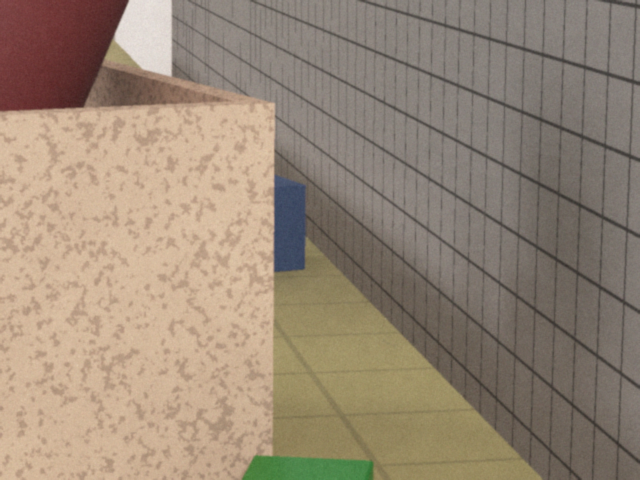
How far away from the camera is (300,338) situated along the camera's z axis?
73.7 cm

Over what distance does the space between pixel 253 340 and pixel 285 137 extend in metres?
1.010

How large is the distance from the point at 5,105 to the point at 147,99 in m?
0.049

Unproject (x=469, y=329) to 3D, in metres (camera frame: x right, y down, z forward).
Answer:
(0.076, 0.045, 0.956)

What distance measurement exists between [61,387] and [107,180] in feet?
0.171

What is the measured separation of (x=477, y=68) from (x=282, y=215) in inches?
5.47

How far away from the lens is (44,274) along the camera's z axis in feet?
1.500

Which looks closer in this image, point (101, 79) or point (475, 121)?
point (101, 79)

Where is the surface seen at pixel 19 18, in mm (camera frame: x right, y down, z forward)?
(-79, -58, 498)

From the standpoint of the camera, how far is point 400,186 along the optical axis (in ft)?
3.607

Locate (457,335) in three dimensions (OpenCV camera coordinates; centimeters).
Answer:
(7.1, 5.0, 98.0)

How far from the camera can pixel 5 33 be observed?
0.497 meters

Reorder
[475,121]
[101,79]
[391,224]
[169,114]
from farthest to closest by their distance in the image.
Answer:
[391,224] → [475,121] → [101,79] → [169,114]

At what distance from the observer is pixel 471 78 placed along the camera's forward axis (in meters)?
0.940

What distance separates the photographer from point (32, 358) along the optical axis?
1.508 feet

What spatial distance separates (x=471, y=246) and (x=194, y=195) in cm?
48.9

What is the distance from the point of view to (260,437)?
19.32 inches

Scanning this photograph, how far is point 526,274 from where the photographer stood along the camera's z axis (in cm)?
85.6

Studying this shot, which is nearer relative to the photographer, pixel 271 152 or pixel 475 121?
pixel 271 152

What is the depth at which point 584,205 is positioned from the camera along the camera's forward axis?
2.536 ft

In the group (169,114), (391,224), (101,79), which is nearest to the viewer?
(169,114)
